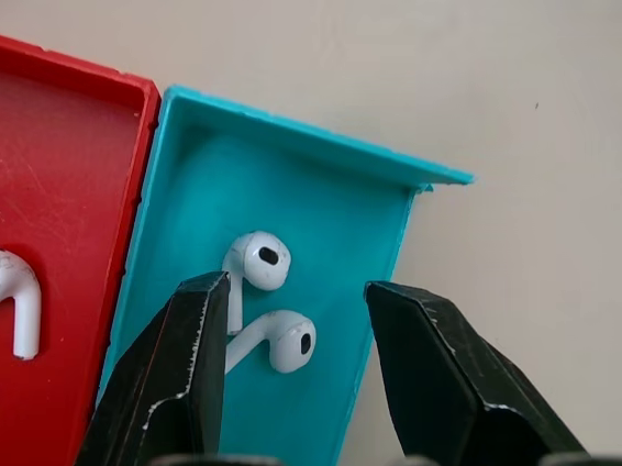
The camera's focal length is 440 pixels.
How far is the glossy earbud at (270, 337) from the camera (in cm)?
12.7
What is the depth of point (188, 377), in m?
0.062
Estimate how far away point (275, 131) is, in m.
0.098
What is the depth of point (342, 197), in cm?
12.4
